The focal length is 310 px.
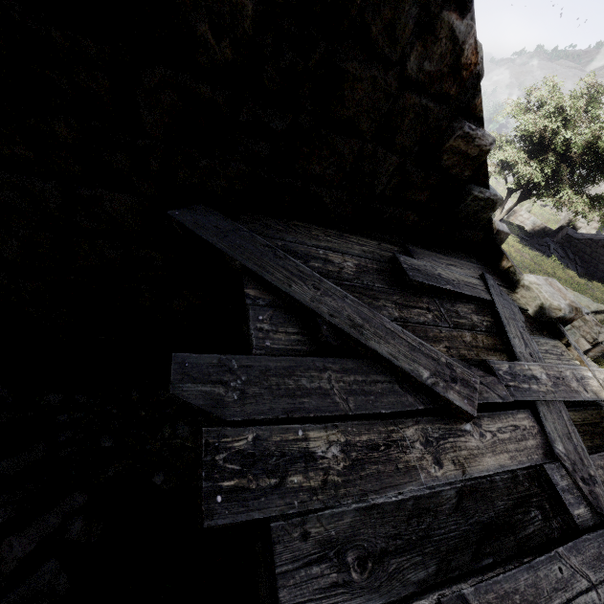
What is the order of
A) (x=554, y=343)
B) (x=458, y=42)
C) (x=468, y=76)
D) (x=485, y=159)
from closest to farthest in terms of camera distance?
(x=458, y=42) → (x=468, y=76) → (x=485, y=159) → (x=554, y=343)

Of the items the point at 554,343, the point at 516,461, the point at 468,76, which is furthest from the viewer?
the point at 554,343

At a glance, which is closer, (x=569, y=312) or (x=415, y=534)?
(x=415, y=534)

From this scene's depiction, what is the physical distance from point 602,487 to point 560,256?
2901cm

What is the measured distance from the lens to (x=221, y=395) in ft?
5.07

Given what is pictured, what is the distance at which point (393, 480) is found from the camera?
1627 mm

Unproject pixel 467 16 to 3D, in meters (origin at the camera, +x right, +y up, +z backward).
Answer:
(1.15, 1.99, -2.15)

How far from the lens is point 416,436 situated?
73.1 inches

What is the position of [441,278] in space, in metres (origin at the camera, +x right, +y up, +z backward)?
(1.47, 0.25, -3.24)

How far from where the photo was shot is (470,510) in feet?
5.58

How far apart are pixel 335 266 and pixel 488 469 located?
6.00 ft

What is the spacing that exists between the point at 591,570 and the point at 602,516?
0.50m

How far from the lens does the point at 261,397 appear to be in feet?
5.30

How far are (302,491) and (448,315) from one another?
7.44 ft

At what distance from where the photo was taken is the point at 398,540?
1.44m

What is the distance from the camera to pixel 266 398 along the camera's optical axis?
1.62 m

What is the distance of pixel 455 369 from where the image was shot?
7.13 ft

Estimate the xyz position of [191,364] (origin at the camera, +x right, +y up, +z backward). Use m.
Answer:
(-0.58, -0.33, -1.61)

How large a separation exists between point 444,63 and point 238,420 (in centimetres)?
289

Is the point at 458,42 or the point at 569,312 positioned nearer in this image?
the point at 458,42

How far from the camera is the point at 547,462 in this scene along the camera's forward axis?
2.20 metres

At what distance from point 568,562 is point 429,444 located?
3.07 feet

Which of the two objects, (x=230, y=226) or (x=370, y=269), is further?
(x=370, y=269)
